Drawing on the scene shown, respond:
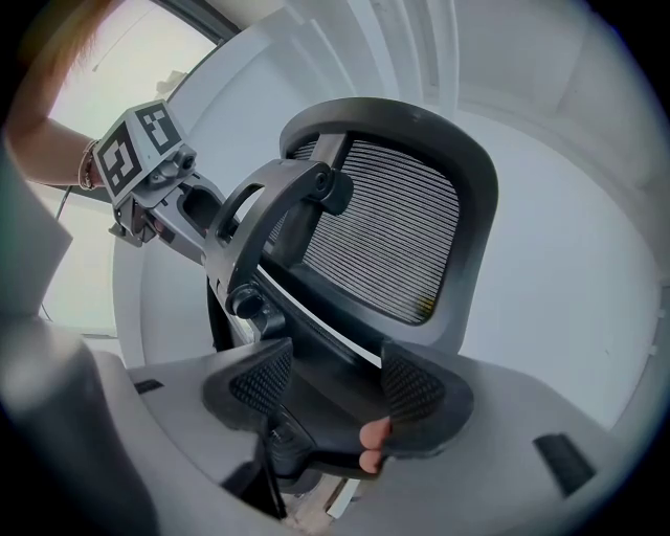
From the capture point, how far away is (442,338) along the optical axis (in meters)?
0.094

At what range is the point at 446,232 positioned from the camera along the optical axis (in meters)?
0.100

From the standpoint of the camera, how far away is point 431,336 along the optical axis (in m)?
0.093

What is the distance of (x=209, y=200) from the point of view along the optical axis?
0.576ft

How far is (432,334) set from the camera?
9.4cm

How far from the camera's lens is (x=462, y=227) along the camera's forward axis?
94 mm

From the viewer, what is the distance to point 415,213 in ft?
0.352

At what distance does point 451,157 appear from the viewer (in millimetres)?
85

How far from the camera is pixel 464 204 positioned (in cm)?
9.2
